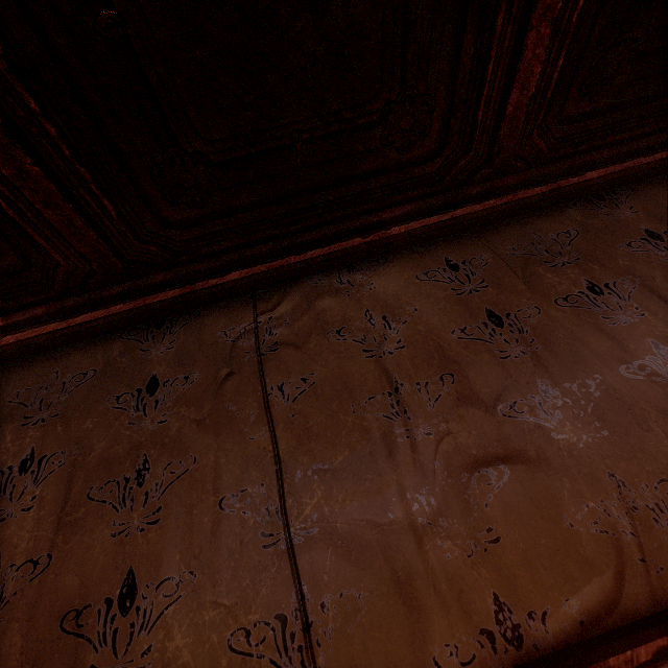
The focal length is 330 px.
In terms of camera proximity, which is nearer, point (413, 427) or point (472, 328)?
point (413, 427)

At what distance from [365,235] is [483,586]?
1343 mm

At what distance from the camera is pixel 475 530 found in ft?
3.07

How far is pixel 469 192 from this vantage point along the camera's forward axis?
5.47ft

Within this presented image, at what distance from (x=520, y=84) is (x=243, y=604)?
2.07 m

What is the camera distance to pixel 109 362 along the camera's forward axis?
143cm

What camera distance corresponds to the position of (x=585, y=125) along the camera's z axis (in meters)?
1.60

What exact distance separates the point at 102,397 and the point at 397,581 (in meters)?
1.25

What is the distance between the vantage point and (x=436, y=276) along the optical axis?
58.9 inches

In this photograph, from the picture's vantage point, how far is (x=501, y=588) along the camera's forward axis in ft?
2.82

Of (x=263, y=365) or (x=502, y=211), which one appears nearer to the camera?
(x=263, y=365)

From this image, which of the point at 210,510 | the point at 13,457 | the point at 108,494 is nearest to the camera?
the point at 210,510

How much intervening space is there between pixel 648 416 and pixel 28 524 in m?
2.02

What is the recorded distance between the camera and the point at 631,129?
1.69 meters

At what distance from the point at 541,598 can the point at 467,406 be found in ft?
1.70

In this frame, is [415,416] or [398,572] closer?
[398,572]

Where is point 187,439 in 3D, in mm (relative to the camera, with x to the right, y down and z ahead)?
(-522, 377, 1189)

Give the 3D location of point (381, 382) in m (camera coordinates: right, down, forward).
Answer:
(0.17, 0.18, 1.23)

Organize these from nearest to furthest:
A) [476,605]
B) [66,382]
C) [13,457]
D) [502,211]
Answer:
1. [476,605]
2. [13,457]
3. [66,382]
4. [502,211]

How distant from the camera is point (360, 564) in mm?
922

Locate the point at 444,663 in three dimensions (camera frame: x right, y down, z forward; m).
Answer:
(0.26, 0.78, 0.79)

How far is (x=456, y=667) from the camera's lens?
2.58ft

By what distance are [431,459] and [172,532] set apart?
32.7 inches
